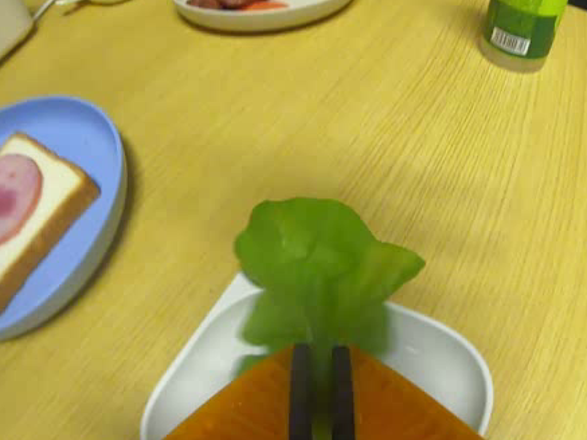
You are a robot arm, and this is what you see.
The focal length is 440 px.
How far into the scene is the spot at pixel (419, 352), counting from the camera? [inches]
7.2 in.

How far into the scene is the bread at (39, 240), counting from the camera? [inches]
9.1 in.

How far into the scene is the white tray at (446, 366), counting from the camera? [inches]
6.9 in.

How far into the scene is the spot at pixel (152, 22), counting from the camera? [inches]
16.4 in.

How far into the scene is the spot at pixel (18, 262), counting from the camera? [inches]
8.7 in.

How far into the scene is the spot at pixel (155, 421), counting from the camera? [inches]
6.8 in.

